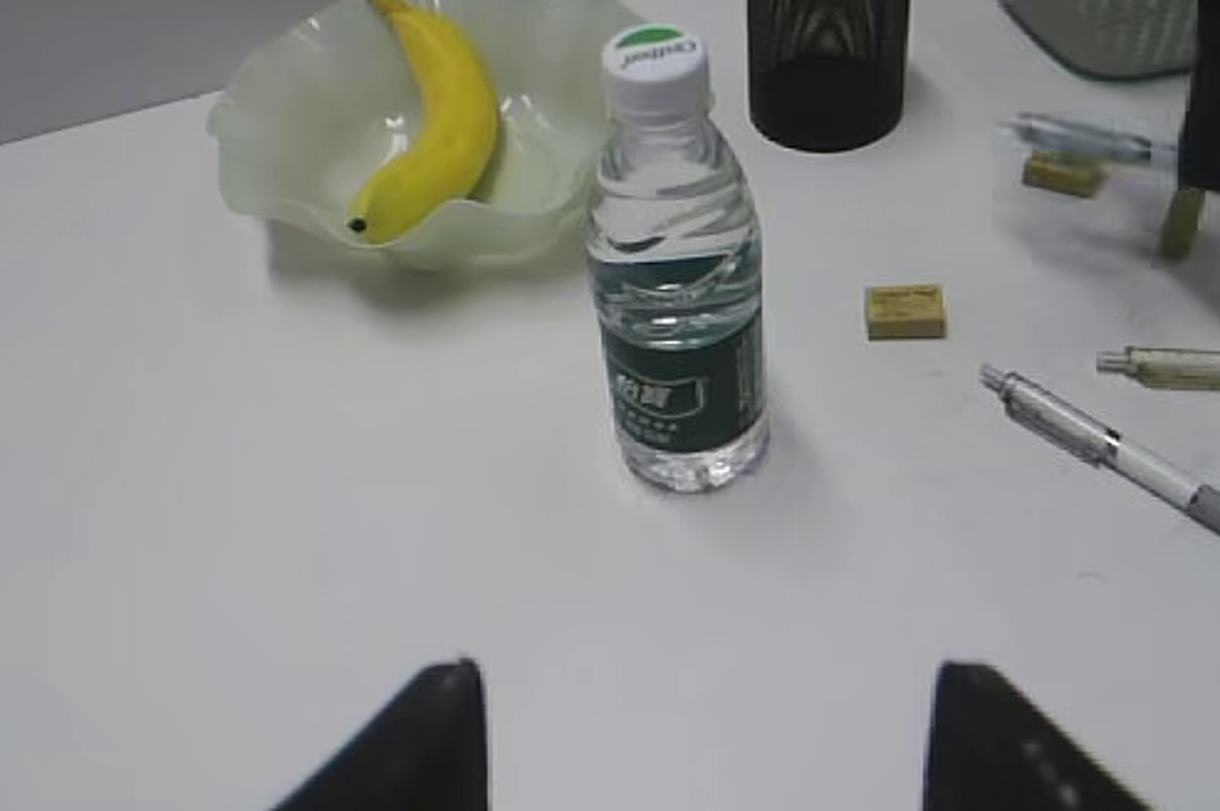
Putting the banana and the bottle at <671, 221> in a lunchbox without changing their sideways order in the image, on which side does the banana end up: left or right? Left.
If they were matching objects, which would take up more pixels in this wrist-camera shot, the bottle at <671, 221> or the banana? The bottle.
Would a student be correct in claiming the camera is closer to the bottle at <671, 221> than to the banana? Yes.
Which way in the image should the banana be dragged so it ends up nearer the bottle at <671, 221>, right or left? Right.
